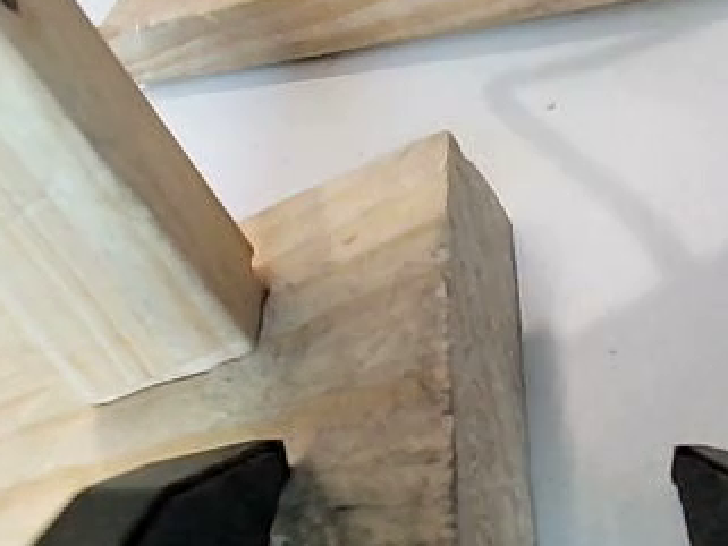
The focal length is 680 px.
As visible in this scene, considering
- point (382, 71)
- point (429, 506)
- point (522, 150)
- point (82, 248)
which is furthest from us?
point (382, 71)

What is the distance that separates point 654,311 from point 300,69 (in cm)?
15.5

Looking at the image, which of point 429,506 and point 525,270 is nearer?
point 429,506

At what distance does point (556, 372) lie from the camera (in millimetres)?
129

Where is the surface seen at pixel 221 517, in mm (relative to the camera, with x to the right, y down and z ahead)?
(-17, 28, 79)

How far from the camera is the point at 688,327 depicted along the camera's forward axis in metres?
0.120

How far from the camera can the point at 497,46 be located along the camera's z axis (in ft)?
0.658

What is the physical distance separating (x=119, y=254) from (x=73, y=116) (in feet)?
0.068

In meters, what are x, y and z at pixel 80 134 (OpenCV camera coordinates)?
(-0.040, -0.018, 0.112)

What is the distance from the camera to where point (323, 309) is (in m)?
0.118

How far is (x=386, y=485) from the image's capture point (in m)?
0.091

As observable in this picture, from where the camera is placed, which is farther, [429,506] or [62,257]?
[62,257]

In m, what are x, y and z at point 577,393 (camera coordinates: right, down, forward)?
(0.040, 0.022, 0.124)

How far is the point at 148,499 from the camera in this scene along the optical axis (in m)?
0.072

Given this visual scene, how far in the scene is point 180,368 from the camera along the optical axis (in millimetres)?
126

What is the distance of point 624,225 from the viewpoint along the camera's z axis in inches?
5.57

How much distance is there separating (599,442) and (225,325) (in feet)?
0.223

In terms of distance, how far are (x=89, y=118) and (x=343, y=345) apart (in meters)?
0.048

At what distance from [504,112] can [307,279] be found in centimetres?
8.5

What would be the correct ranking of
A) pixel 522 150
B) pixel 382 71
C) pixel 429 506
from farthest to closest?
pixel 382 71, pixel 522 150, pixel 429 506

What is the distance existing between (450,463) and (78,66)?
7.9cm

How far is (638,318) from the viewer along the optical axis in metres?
0.126

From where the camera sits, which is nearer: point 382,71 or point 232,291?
point 232,291
